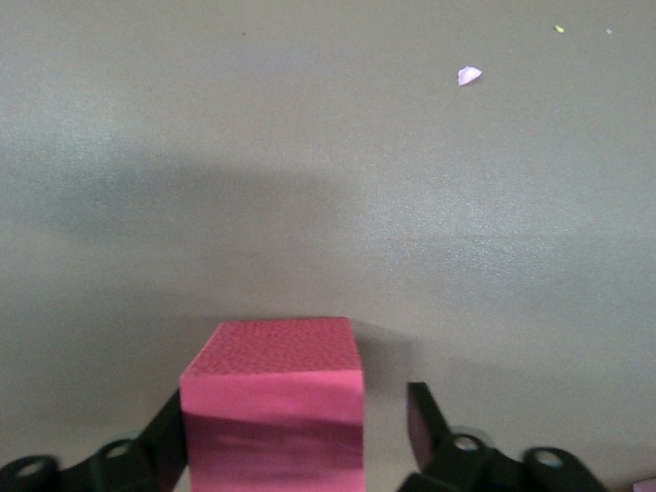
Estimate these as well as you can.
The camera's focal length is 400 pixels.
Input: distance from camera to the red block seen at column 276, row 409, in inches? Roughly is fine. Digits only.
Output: 5
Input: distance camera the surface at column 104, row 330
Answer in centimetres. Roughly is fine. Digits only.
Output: 18
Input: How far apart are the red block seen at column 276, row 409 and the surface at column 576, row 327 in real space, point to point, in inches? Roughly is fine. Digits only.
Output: 6
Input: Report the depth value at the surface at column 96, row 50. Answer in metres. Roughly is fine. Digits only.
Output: 0.17
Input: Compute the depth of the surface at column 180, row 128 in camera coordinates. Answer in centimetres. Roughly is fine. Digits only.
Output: 17
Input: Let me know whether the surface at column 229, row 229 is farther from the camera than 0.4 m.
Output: No
